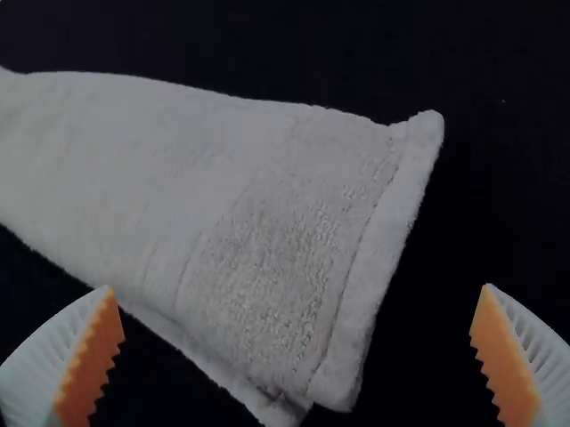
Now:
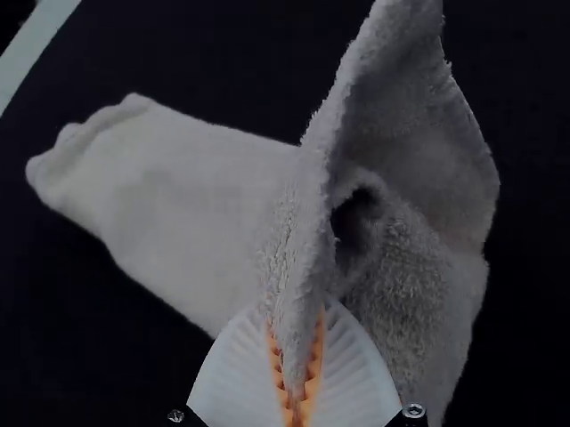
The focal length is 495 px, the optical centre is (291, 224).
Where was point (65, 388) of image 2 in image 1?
out of view
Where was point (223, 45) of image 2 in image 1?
[92, 13]
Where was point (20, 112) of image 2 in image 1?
out of view
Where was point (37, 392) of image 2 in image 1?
out of view
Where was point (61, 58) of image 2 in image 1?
out of view
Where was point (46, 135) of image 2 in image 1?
out of view
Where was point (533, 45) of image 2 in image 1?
out of view
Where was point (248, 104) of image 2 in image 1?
[106, 57]
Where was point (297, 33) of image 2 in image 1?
out of view
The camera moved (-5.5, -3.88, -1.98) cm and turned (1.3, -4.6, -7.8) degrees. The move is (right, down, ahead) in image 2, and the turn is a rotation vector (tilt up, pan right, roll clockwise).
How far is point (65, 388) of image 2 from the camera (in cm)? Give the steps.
In image 1: out of view, so can't triangulate
Estimated depth ≈ 28.8 cm
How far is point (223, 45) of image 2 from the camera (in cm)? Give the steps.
In image 1: (92, 13)
Lens distortion: too large to triangulate
Estimated depth ≈ 36.2 cm
